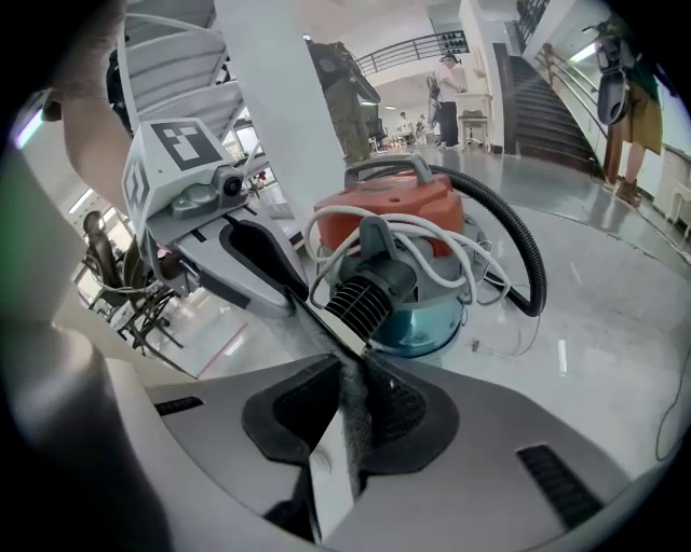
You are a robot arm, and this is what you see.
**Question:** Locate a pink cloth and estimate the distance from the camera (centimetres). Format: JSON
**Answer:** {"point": null, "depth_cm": null}

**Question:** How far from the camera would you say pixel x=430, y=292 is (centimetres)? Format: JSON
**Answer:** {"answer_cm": 18.5}

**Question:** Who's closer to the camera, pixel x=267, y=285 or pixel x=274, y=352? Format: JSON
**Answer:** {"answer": "pixel x=267, y=285"}

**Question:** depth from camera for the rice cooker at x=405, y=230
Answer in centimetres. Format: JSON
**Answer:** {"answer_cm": null}

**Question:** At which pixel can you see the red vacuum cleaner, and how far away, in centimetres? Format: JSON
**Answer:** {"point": [402, 211], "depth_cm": 15.7}

